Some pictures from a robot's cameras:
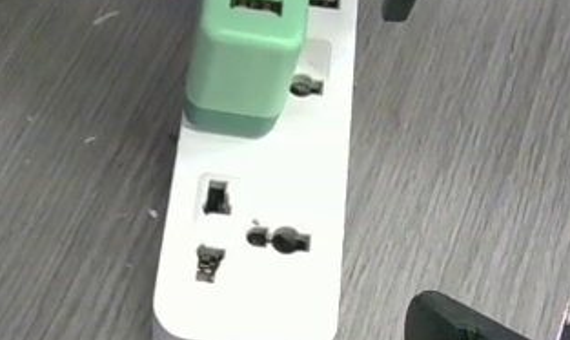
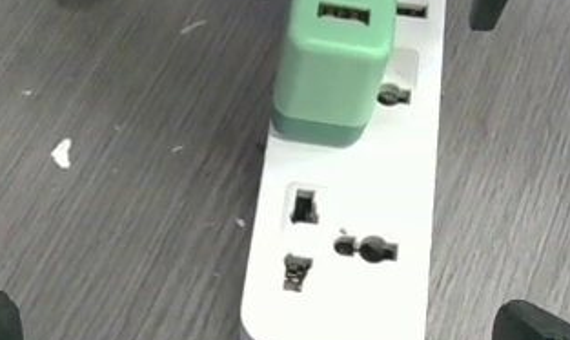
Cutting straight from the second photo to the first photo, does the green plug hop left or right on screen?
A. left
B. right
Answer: A
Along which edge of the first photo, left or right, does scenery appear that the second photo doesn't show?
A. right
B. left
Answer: A
